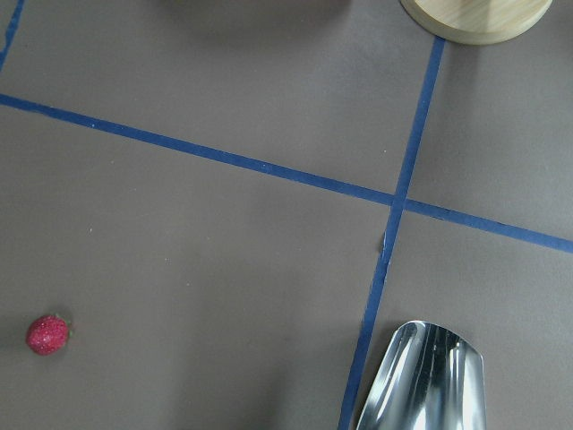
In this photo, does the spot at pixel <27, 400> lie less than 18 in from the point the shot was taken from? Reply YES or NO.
YES.
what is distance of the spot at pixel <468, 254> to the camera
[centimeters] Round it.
Around 35 cm.
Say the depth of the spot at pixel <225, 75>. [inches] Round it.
Around 15 in.
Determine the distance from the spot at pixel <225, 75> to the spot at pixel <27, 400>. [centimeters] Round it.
Around 34 cm.
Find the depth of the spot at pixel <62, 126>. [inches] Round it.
Around 15 in.
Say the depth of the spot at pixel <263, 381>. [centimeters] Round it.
Around 35 cm.
